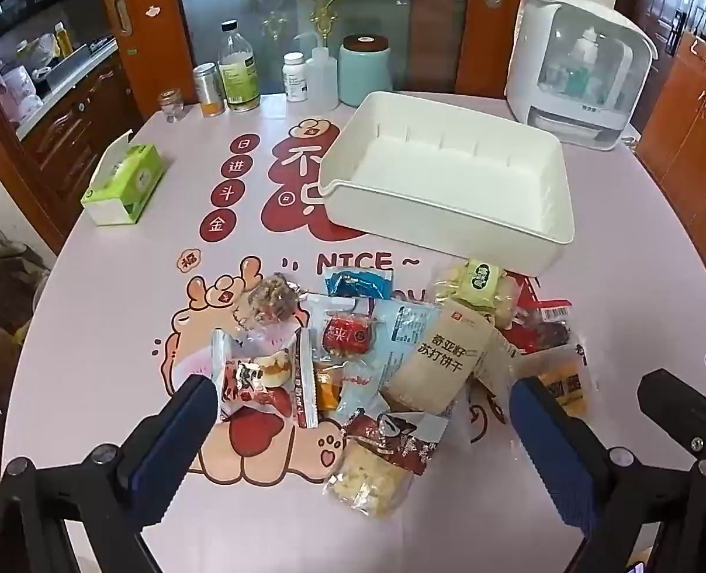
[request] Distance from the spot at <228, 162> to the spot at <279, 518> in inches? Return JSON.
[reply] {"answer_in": 20.9}
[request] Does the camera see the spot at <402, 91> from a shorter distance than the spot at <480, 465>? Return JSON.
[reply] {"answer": false}
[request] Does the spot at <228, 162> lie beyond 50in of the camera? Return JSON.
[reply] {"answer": false}
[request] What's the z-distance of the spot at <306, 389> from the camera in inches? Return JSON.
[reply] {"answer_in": 12.6}
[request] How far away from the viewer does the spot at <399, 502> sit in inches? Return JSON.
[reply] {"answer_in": 11.3}
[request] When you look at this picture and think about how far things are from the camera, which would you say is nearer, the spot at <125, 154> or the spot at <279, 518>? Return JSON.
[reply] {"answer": "spot at <279, 518>"}
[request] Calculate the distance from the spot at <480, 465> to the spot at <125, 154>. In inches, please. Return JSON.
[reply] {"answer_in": 25.9}
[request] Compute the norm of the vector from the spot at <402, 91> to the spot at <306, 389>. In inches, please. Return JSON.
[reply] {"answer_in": 25.7}
